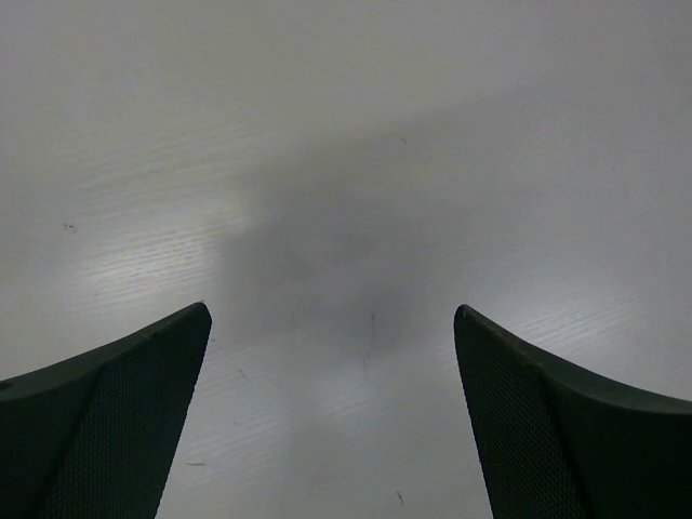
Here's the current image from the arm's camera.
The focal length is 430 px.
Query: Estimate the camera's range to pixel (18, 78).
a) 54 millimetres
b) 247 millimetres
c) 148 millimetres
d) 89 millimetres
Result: b
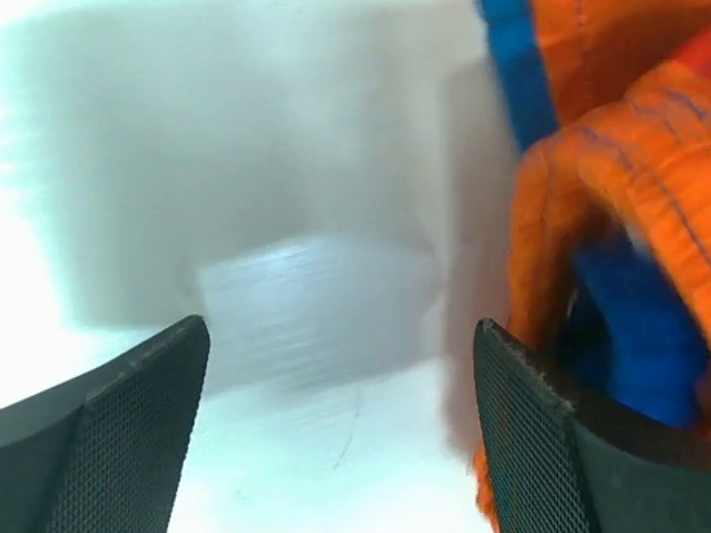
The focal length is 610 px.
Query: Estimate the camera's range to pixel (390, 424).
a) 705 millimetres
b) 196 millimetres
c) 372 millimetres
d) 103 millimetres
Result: b
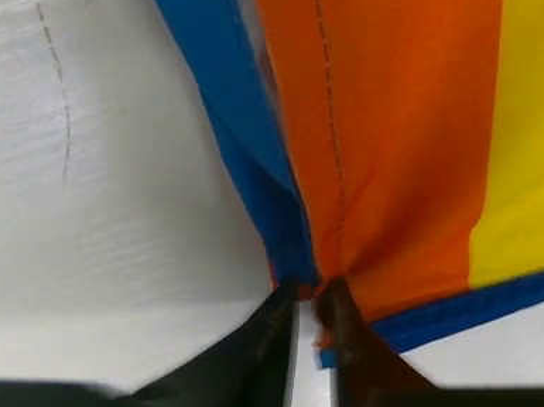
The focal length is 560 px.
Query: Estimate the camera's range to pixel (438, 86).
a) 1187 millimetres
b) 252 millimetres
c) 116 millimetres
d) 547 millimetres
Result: c
